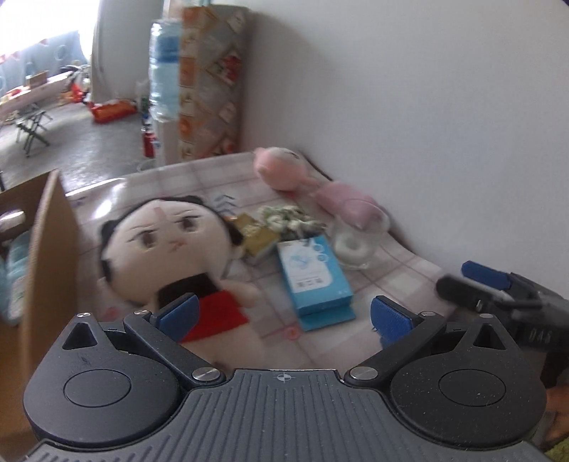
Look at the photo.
(1) With the gripper opened to 70 mm, will the plush doll at pixel [283, 169] fit between the fingers?
Solution: Nope.
(2) How far off is the checkered cloth from whoever took this picture?
Solution: The checkered cloth sits about 347 mm away.
(3) Which has more distance from the camera: the plush doll at pixel [283, 169] or the cardboard box at pixel [56, 254]?
Solution: The plush doll is more distant.
